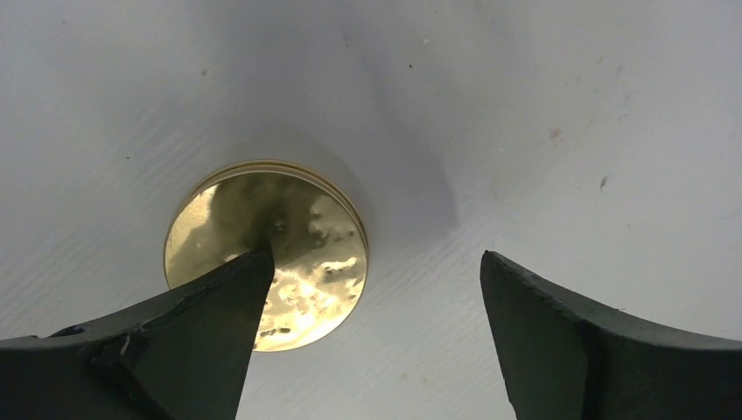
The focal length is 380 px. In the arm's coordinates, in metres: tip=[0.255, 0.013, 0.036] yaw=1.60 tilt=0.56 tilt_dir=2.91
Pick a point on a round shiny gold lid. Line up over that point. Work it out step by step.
Round shiny gold lid: pixel (263, 200)
Where the gripper would land: (368, 248)
Offset right in the image ≈ -0.040 m
Offset up in the image ≈ 0.022 m
Image right, in the arm's axes = (cos(yaw), sin(yaw)) = (cos(1.60), sin(1.60)) = (-0.029, 1.000)
Image up, in the arm's axes = (-sin(yaw), cos(yaw)) = (-1.000, -0.029)
Move = offset right · image right + offset up · image up = -0.040 · (-0.029, 1.000) + 0.022 · (-1.000, -0.029) = (-0.021, -0.041) m
Target = tip + move = (0.255, 0.013) + (-0.021, -0.041) = (0.234, -0.028) m
Length of the move = √((-0.021)² + (-0.041)²) = 0.046 m
Lined up before moving (within 0.02 m)? 0.046 ≥ 0.02, so no
